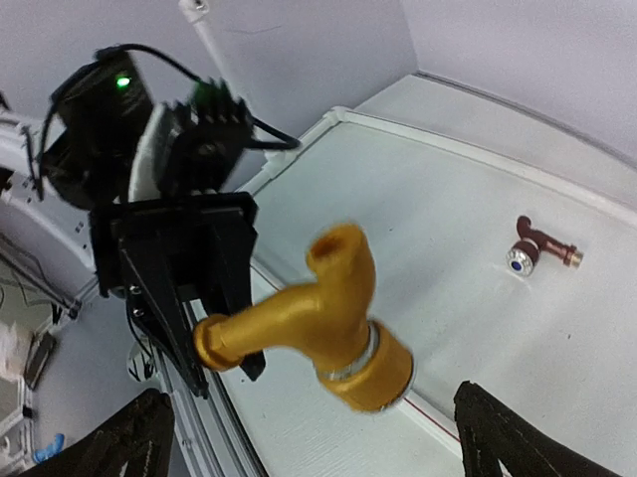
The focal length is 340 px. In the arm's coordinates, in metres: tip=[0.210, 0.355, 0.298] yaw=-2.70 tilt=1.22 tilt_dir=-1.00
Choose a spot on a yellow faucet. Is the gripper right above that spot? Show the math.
Yellow faucet: at (318, 308)
Going straight down, the gripper lands at: (408, 463)
Error right in the image: about 0.004 m
Error up in the image: about 0.029 m
Image right, in the arm's axes = (cos(yaw), sin(yaw)) = (cos(-2.70), sin(-2.70)) = (-0.904, -0.427)
Image up, in the arm's axes = (-sin(yaw), cos(yaw)) = (0.427, -0.904)
Move = error right * image right + error up * image up = 0.004 * (-0.904, -0.427) + 0.029 * (0.427, -0.904) = (0.009, -0.028) m
Goal = tip + move = (0.210, 0.355) + (0.009, -0.028) = (0.219, 0.327) m
Distance to move = sqrt(0.009^2 + (-0.028)^2) = 0.029 m
Lined up (within 0.02 m)? 0.029 >= 0.02, so no
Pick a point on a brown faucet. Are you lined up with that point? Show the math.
Brown faucet: at (537, 253)
Going straight down, the gripper lands at: (408, 463)
Error right in the image: about 0.203 m
Error up in the image: about 0.204 m
Image right, in the arm's axes = (cos(yaw), sin(yaw)) = (cos(-2.70), sin(-2.70)) = (-0.904, -0.427)
Image up, in the arm's axes = (-sin(yaw), cos(yaw)) = (0.427, -0.904)
Move = error right * image right + error up * image up = 0.203 * (-0.904, -0.427) + 0.204 * (0.427, -0.904) = (-0.096, -0.271) m
Goal = tip + move = (0.210, 0.355) + (-0.096, -0.271) = (0.114, 0.084) m
Distance to move = sqrt((-0.096)^2 + (-0.271)^2) = 0.288 m
Lined up (within 0.02 m)? 0.288 >= 0.02, so no
